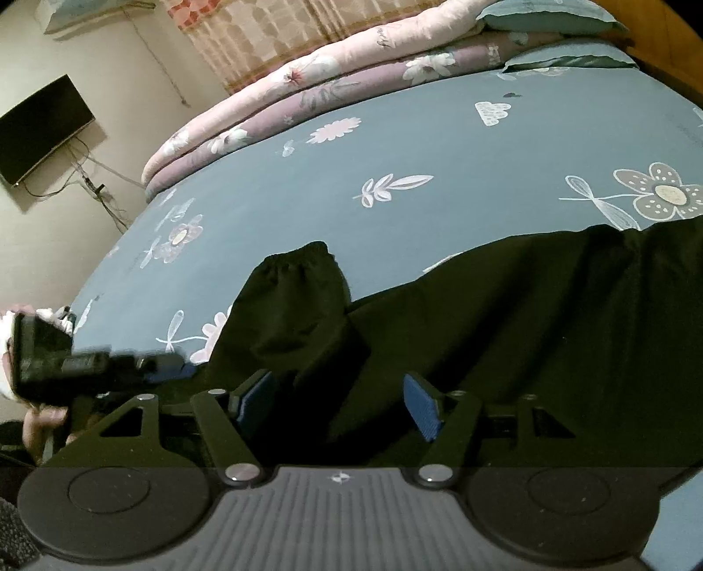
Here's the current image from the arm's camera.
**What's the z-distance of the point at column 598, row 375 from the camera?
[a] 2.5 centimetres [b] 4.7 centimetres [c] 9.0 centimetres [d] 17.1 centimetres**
d

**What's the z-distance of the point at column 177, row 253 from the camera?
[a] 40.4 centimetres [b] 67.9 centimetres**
b

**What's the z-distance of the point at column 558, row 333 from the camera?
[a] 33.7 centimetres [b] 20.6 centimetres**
b

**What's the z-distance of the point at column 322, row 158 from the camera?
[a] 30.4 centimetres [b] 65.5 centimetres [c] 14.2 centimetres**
b

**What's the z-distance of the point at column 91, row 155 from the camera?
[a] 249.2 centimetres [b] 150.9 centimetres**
b

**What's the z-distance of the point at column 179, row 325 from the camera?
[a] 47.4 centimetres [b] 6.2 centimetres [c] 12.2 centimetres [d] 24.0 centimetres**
a

